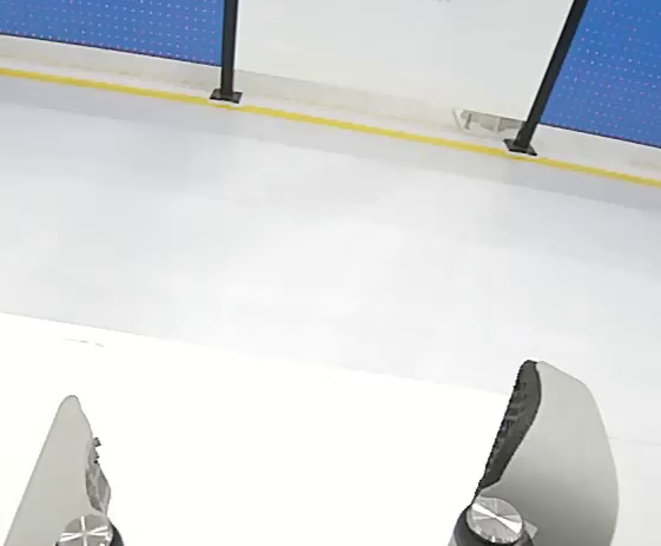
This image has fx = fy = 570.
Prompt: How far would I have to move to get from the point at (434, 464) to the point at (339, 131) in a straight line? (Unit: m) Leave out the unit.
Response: 2.43

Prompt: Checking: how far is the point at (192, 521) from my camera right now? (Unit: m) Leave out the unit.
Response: 0.31

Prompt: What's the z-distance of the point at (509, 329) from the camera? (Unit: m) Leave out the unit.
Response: 1.67

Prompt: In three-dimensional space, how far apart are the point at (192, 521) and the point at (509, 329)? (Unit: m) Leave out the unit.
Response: 1.49

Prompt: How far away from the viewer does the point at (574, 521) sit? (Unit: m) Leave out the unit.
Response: 0.09

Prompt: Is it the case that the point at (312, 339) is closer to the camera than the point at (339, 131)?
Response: Yes.

